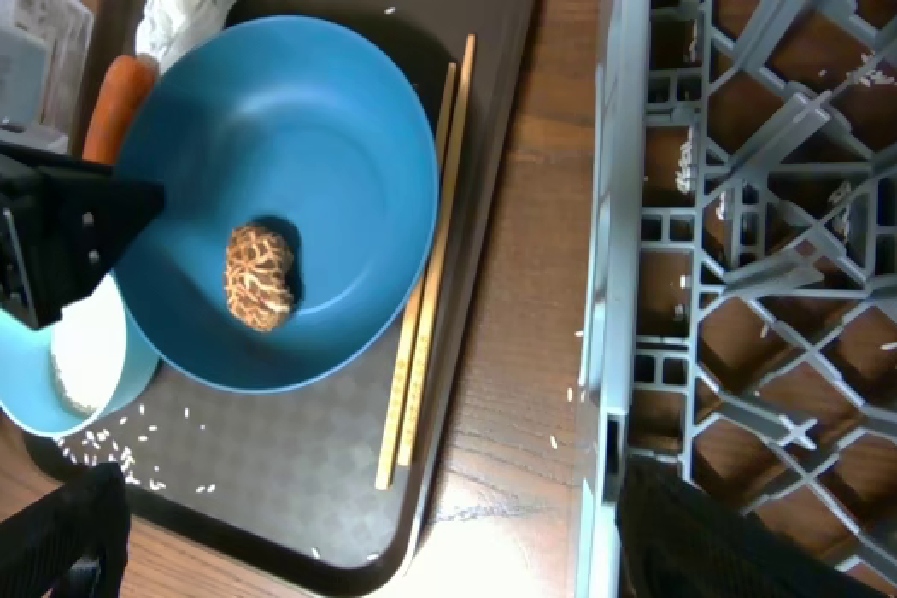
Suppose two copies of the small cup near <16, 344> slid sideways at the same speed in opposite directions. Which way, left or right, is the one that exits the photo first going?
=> left
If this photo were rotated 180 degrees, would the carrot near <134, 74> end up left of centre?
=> no
